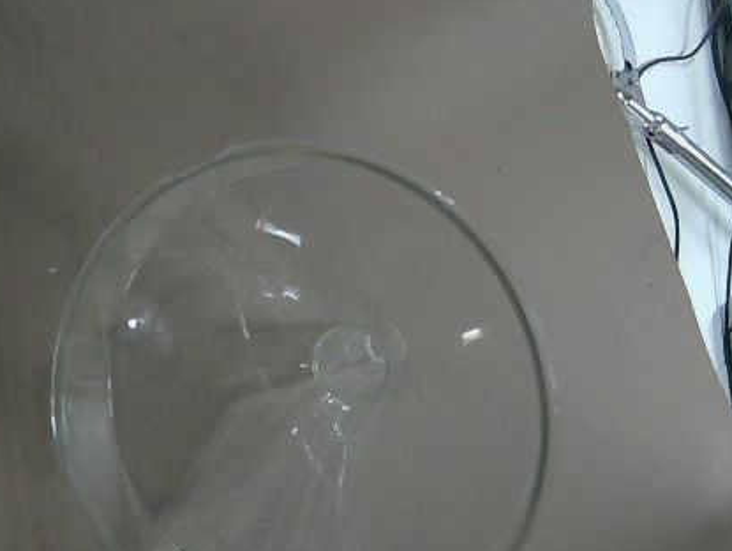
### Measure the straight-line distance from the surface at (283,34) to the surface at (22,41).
8.8cm.

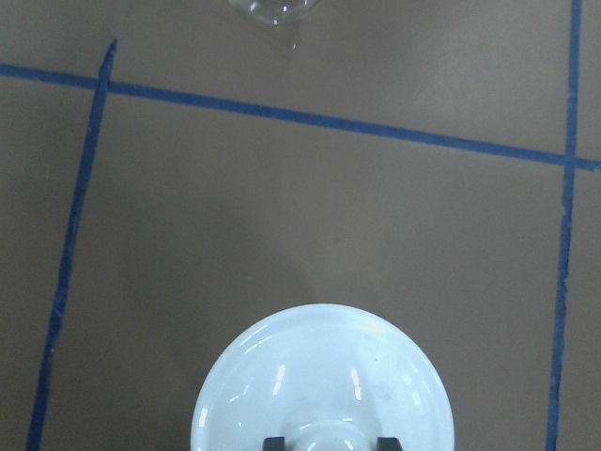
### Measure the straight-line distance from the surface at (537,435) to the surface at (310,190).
29.1cm.

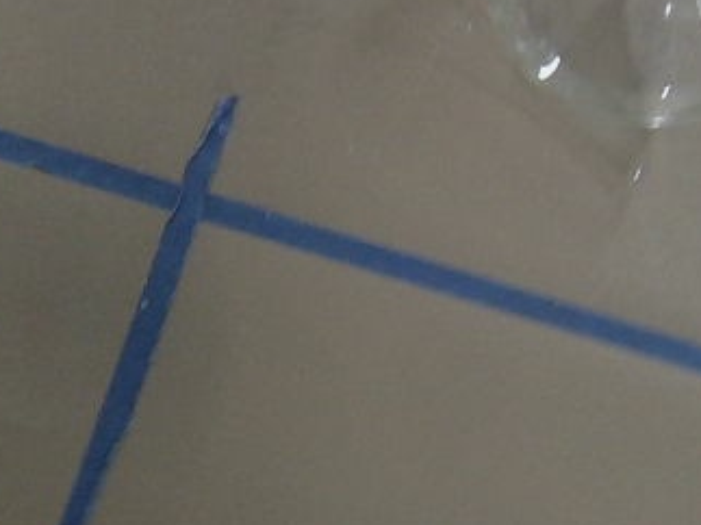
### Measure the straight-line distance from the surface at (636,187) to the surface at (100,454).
20.6cm.

